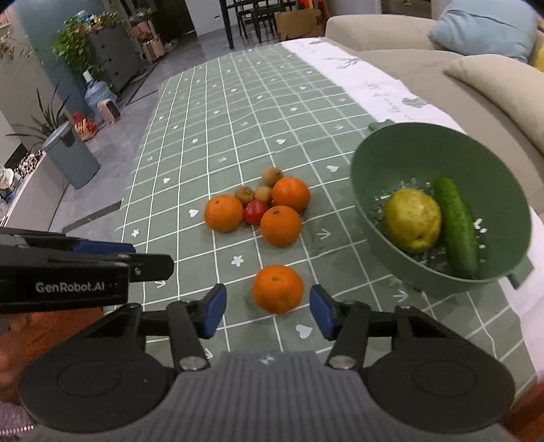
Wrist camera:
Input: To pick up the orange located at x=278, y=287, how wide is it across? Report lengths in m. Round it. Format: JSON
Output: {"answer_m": 0.04}
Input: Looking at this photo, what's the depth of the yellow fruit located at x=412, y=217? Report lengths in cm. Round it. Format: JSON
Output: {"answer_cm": 20}
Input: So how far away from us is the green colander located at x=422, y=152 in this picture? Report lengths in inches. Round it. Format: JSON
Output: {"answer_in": 10}
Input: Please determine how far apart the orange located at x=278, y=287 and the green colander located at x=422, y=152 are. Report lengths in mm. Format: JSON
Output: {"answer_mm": 229}
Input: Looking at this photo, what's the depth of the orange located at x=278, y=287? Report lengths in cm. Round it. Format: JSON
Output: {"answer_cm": 21}
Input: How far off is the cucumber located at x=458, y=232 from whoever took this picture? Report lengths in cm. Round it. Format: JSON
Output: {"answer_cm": 19}
